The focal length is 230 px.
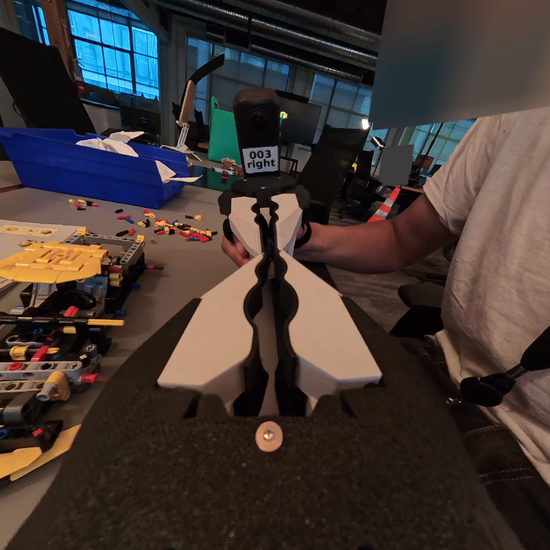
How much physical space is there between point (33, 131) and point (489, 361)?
0.877 metres

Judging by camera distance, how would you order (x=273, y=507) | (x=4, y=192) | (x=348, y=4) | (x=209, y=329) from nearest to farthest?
(x=273, y=507), (x=209, y=329), (x=4, y=192), (x=348, y=4)

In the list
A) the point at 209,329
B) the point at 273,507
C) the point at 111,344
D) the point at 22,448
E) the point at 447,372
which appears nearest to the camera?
the point at 273,507

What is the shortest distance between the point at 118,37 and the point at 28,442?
7.839 meters

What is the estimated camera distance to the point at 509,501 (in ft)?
0.641

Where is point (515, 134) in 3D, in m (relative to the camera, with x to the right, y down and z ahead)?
(0.262, -0.153, 0.253)

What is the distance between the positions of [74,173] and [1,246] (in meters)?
0.246

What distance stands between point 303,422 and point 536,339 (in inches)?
10.94

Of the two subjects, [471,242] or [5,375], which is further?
[471,242]

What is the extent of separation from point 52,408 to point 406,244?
476 millimetres

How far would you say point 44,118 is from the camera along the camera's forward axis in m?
1.025

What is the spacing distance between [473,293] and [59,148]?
71.3 cm

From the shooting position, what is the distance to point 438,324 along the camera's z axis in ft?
1.515

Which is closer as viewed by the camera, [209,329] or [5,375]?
[209,329]

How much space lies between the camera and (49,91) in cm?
108.3

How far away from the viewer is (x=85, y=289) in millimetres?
217

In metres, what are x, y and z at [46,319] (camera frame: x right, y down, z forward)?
(-0.165, 0.032, 0.168)

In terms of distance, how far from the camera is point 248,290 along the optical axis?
9.9 centimetres

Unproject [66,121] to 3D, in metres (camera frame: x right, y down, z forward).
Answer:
(-1.034, -0.759, 1.146)

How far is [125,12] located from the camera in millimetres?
4739

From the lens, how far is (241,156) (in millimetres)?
259

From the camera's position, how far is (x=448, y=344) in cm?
35.0

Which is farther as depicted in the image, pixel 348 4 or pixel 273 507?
pixel 348 4
